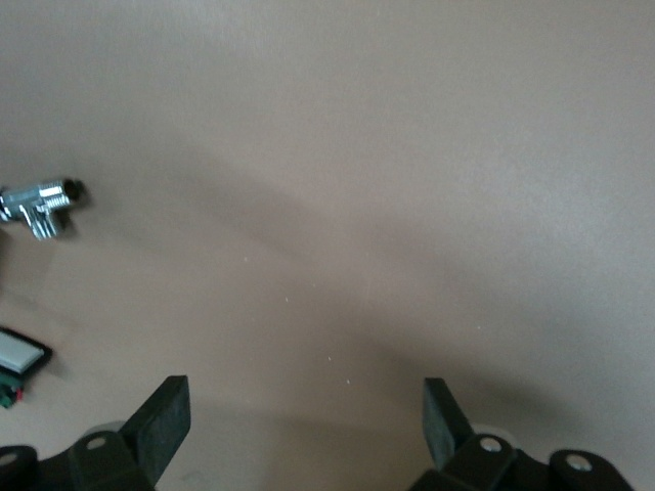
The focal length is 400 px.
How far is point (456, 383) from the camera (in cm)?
31.2
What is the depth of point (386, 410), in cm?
32.3
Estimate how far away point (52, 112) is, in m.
0.26
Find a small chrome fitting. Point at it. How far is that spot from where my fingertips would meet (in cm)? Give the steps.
Where the fingertips would meet: at (305, 399), depth ≈ 16.4 cm
Small chrome fitting: at (41, 205), depth ≈ 26.5 cm
Ahead = object depth - fingertip depth = 26.5 - 16.4 = 10.1 cm
Right of the fingertips ≈ -18.4 cm
Down from the fingertips ≈ -9.2 cm
Distance = sqrt(ahead^2 + right^2 + down^2) = sqrt(10.1^2 + (-18.4)^2 + (-9.2)^2) = 22.9 cm
